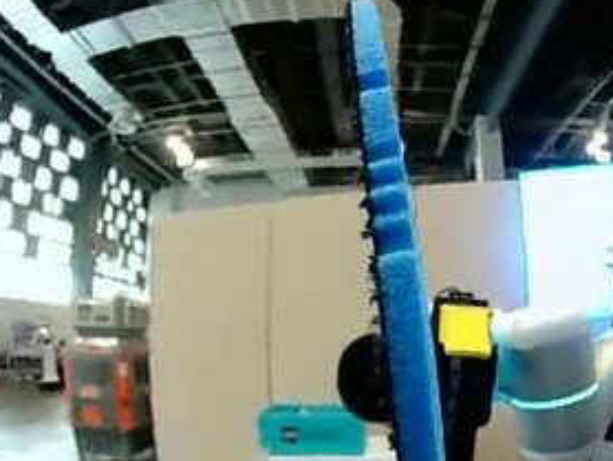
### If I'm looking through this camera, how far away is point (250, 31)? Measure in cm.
About 550.3cm.

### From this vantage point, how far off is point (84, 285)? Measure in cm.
About 696.7cm.

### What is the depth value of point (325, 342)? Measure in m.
About 2.285m.

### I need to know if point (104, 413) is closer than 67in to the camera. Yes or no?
No.

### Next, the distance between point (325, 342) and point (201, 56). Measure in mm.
About 4651mm.

